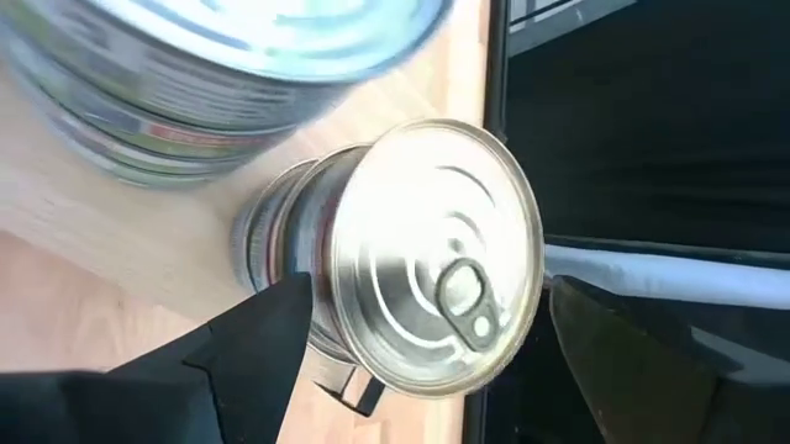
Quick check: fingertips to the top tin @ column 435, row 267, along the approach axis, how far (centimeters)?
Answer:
About 1.2 cm, forward only.
